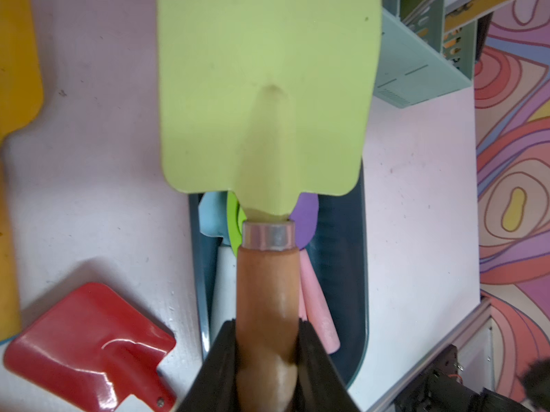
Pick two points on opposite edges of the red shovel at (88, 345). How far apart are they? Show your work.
Real size ≈ 11.1 cm
Edges: (38, 318), (171, 390)
Size in pixels = √((171 − 38)² + (390 − 318)²) = 151 px
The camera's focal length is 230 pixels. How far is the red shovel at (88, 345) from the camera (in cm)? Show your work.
Depth = focal length × real size / size in pixels = 230 × 11.1 / 151 = 16.9 cm
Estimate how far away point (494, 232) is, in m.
0.548
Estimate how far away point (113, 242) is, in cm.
17.8
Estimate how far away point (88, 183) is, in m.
0.169
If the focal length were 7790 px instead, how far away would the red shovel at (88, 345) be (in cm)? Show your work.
Depth = focal length × real size / size in pixels = 7790 × 11.1 / 151 = 572.6 cm
